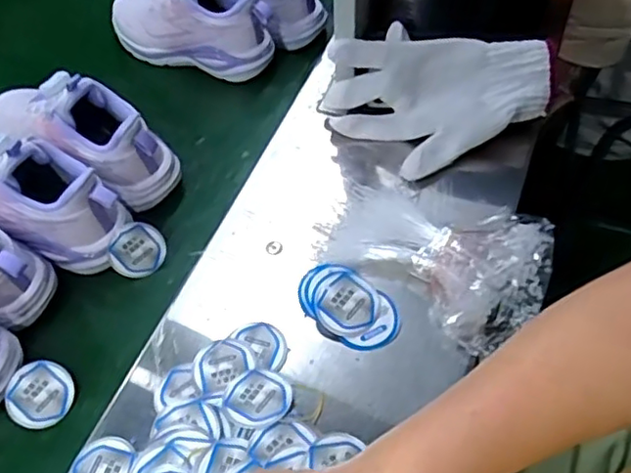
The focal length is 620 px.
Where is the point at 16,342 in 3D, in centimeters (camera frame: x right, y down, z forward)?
(-24.2, 8.6, 49.2)

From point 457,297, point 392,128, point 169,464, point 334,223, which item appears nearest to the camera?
point 169,464

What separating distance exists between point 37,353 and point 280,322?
20.1cm

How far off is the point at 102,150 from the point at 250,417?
264 mm

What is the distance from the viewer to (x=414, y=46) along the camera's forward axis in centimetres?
56.9

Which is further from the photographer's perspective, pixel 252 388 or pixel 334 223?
pixel 334 223

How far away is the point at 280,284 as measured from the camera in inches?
19.91

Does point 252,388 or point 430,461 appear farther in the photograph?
point 252,388

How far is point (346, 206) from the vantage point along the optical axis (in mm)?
534

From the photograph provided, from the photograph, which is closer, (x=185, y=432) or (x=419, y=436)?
(x=419, y=436)

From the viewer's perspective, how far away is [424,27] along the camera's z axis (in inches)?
23.59

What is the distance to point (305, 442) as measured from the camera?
0.415 m

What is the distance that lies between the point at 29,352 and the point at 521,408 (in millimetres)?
382

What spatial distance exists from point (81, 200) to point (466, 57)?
360 millimetres

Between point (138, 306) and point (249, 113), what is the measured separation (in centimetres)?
25.6

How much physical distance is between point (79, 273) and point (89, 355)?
8.2 centimetres

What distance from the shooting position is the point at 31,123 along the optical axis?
0.566 meters

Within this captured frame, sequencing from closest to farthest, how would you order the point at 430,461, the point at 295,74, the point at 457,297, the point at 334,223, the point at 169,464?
1. the point at 430,461
2. the point at 169,464
3. the point at 457,297
4. the point at 334,223
5. the point at 295,74

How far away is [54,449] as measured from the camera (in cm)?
45.7

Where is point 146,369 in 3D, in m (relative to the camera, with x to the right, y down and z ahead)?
(-0.128, 0.101, 0.462)

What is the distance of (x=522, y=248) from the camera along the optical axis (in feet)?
1.599

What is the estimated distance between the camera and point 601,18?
964 mm

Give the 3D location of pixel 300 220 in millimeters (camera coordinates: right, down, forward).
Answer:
(-13, -14, 539)
